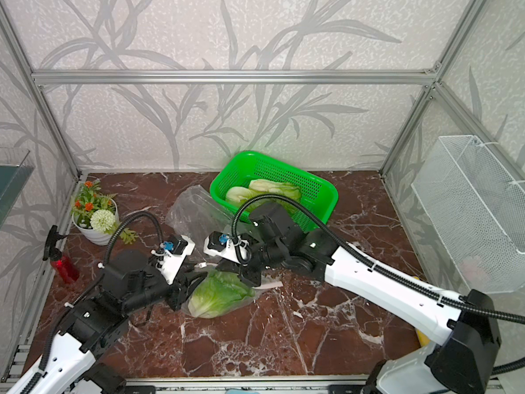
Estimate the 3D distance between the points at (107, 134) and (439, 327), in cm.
106.0
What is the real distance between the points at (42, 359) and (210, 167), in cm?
89.2
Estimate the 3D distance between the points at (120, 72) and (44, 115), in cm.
29.5
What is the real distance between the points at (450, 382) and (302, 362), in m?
0.401
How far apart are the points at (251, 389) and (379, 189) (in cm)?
81.6
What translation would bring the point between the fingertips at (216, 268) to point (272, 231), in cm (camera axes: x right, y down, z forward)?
10.2, -9.8, -14.4
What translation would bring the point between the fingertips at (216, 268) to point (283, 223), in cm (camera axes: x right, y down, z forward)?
12.0, -11.4, -15.5
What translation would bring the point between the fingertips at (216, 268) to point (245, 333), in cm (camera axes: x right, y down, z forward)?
7.6, 19.5, 11.9
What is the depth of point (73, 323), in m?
0.517
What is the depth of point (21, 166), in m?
0.738
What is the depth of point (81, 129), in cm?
112.0
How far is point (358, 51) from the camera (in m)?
0.926
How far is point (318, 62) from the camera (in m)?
0.950
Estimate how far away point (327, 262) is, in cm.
52.1
